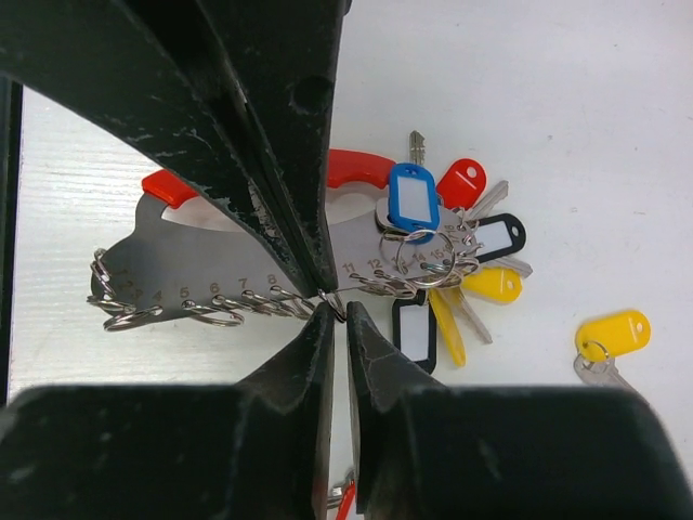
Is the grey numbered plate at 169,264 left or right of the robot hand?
left
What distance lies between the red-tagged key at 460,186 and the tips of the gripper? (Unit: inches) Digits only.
4
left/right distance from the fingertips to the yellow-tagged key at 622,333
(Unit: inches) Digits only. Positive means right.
6
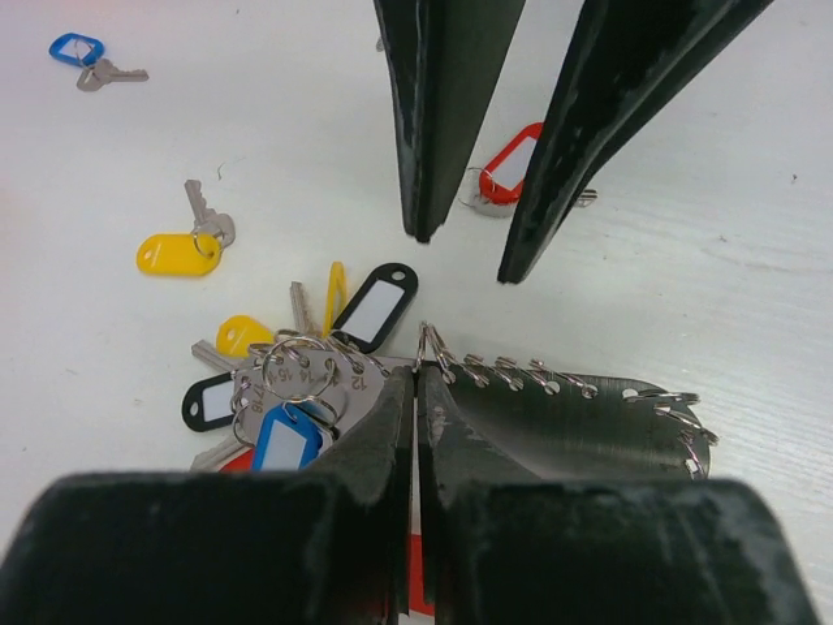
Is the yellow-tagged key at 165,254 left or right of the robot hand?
left
